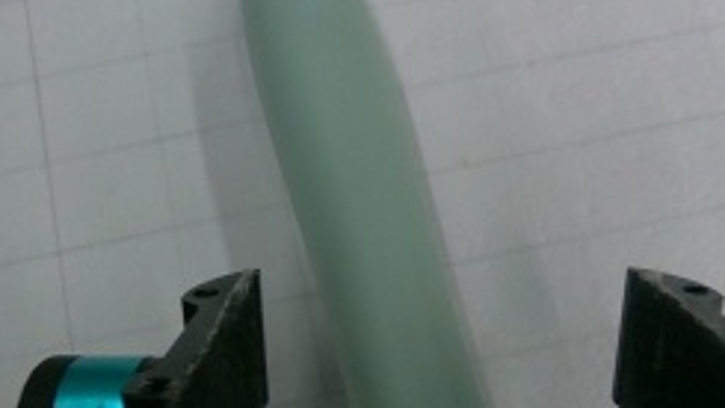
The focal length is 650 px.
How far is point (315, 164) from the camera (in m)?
0.121
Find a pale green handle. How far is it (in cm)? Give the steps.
Pixel: (338, 119)
Edges: (300, 225), (425, 189)
Span in the image = sqrt((425 - 300)^2 + (225 - 189)^2) = 130 px
Real span ≈ 2.5 cm
Depth = focal length * real span / span in the image = 650 * 2.5 / 130 = 12.5 cm
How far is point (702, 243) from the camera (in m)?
0.130
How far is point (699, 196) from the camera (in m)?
0.132
